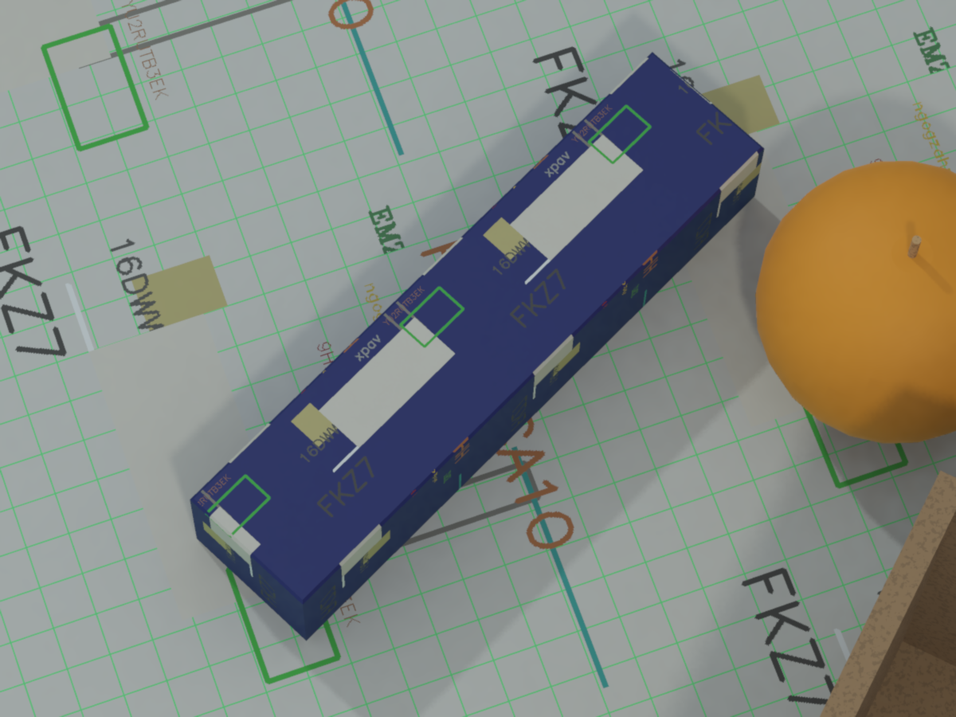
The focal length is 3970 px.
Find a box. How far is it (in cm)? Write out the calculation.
Pixel: (476, 346)
Edges: (239, 578), (715, 106)
Apparent span = √((715 - 239)² + (578 - 106)²) = 670 px
Real span ≈ 18.8 cm
Depth = focal length × real span / apparent span = 3970 × 18.8 / 670 = 111.4 cm
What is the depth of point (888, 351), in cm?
106.3
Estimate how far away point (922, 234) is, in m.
1.07
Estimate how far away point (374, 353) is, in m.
1.09
